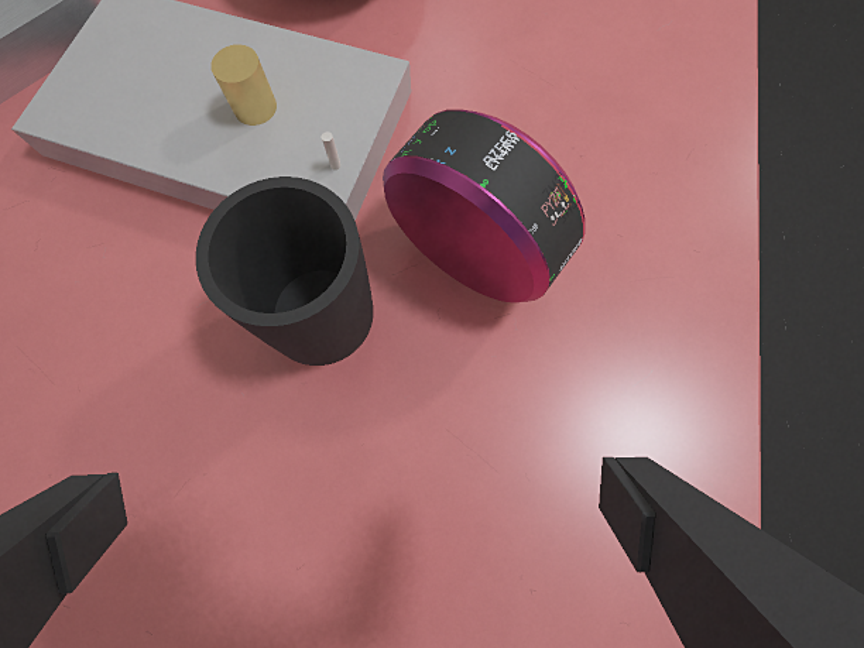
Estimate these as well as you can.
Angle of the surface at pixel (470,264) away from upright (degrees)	0
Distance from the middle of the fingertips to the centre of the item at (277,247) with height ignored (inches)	3.6
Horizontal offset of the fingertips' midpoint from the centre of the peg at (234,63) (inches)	8.0
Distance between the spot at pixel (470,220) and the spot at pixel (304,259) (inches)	3.6
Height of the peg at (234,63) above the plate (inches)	1.2
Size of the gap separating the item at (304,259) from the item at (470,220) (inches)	1.0
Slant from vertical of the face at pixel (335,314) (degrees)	1
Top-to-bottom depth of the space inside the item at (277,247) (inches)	2.8
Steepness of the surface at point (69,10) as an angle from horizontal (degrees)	90
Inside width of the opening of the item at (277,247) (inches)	2.0
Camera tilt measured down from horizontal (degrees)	73
